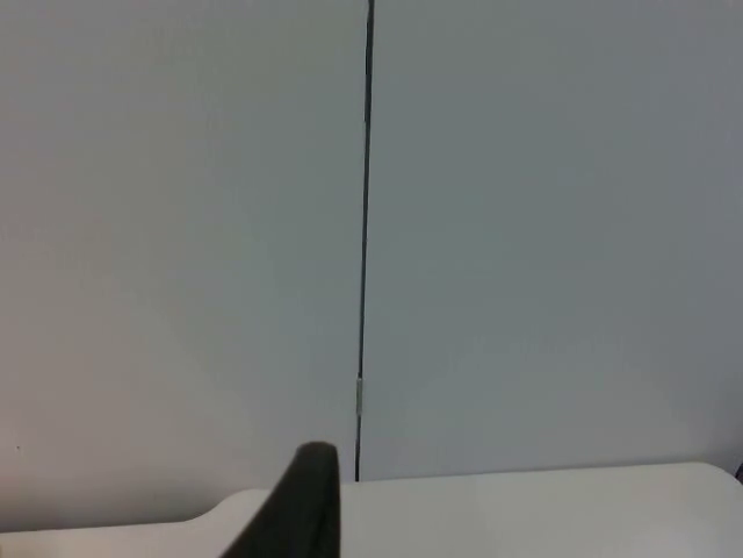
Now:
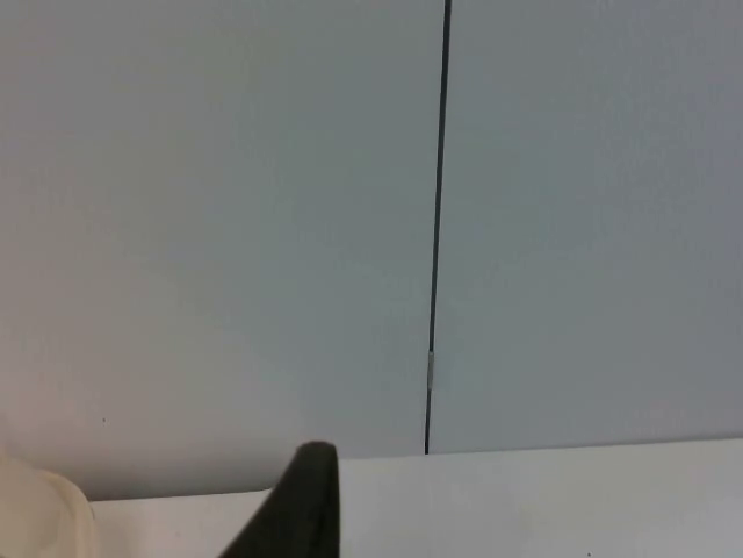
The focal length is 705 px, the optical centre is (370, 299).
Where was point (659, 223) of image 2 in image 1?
[580, 251]
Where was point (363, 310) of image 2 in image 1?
[290, 334]
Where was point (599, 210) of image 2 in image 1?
[522, 237]
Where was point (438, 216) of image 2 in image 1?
[364, 240]
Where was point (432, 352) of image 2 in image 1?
[361, 377]
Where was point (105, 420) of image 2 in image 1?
[18, 447]
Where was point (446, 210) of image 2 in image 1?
[372, 235]
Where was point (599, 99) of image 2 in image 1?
[519, 128]
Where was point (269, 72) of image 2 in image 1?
[189, 91]
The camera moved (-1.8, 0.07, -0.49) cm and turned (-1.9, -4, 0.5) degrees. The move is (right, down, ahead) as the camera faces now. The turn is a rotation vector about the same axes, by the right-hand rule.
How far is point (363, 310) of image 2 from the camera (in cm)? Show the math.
Match in image 1: (290, 334)
Lens distortion: small
Without the rotation = (290, 334) rotated by (1.9, 4, -0.5) degrees = (340, 311)
Disparity in x = 340 - 363 = -23 px
Pixels from centre = 340 - 370 = -30 px
Depth = (focal length × move right - pixels from centre × move ahead) / disparity = (705 × (-1.8) - (-30) × (-0.49)) / (-23) = (-1269 - 14.7) / (-23) = -1283.7 / (-23) = 55.8 cm
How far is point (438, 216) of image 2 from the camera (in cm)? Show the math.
Match in image 1: (364, 240)
Lens distortion: small
Without the rotation = (364, 240) rotated by (1.9, 4, -0.5) degrees = (413, 216)
Disparity in x = 413 - 438 = -25 px
Pixels from centre = 413 - 370 = 43 px
Depth = (focal length × move right - pixels from centre × move ahead) / disparity = (705 × (-1.8) - 43 × (-0.49)) / (-25) = (-1269 - (-21.07)) / (-25) = -1247.93 / (-25) = 49.9 cm
